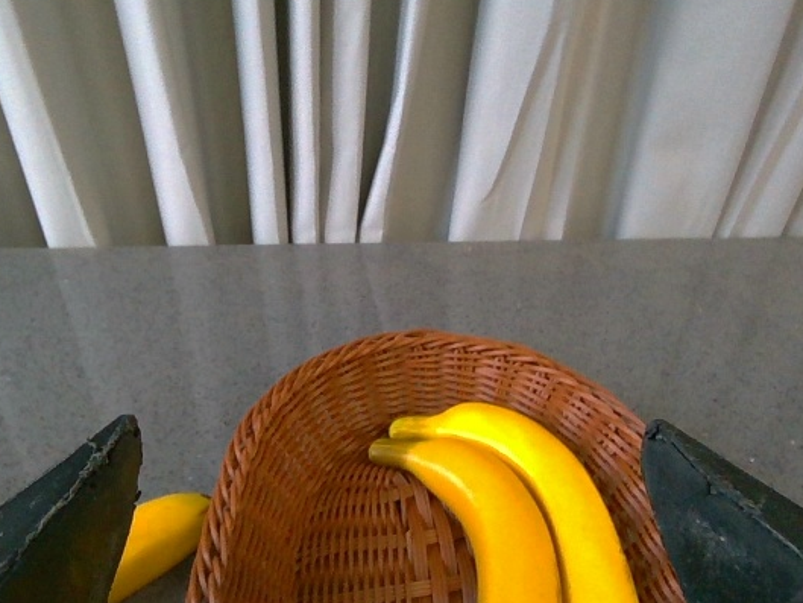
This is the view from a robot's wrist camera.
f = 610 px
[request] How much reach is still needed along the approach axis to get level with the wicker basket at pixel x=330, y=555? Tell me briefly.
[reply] Estimated 14.4 cm.
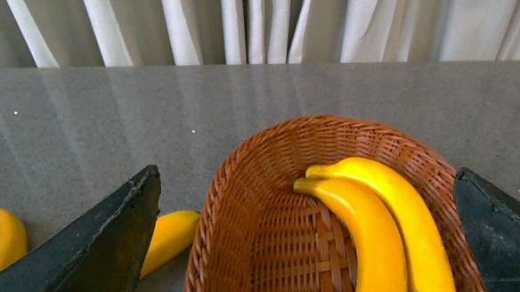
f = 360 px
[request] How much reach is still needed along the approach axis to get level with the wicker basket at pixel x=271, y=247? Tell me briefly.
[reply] Estimated 14.3 cm.
